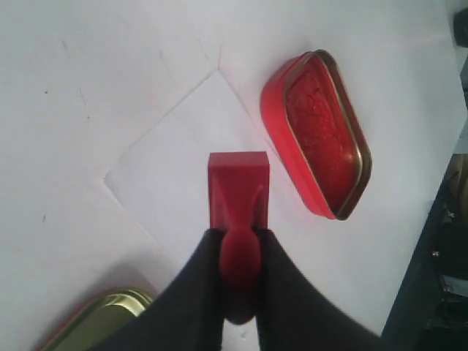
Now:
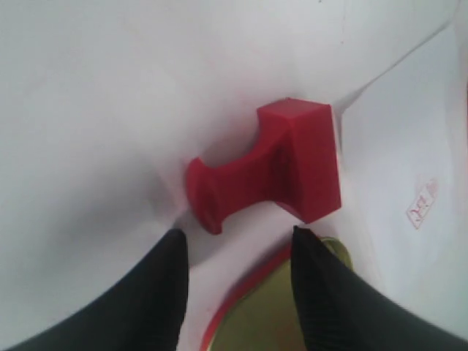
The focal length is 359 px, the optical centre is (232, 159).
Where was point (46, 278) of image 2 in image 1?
out of view
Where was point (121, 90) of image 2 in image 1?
out of view
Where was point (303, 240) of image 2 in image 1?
on the gripper
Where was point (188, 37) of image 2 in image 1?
out of view
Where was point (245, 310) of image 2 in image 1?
out of view
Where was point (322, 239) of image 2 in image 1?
[118, 291]
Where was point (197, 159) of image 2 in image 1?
out of view
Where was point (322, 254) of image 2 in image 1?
on the gripper
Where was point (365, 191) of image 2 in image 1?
[165, 232]
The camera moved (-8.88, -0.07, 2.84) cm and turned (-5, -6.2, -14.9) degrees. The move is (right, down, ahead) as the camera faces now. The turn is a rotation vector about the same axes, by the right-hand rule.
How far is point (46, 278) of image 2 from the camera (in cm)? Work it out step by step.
Same point in image 1: out of view, so can't triangulate
Depth by eye ~ 10.6 cm
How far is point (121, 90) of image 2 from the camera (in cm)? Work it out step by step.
Same point in image 1: out of view, so can't triangulate
Depth by eye ~ 10.6 cm
